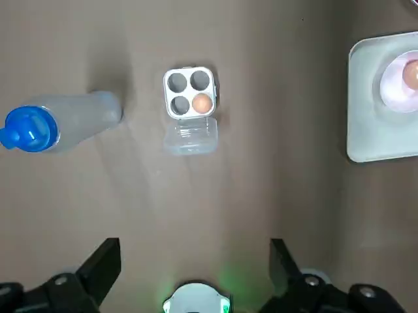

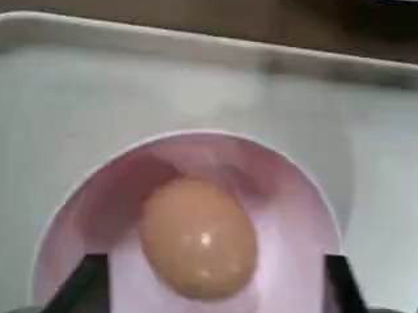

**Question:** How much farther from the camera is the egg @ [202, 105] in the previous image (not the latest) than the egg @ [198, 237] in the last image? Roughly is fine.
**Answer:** 35 centimetres

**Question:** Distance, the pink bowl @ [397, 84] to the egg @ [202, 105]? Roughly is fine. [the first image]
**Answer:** 42 centimetres

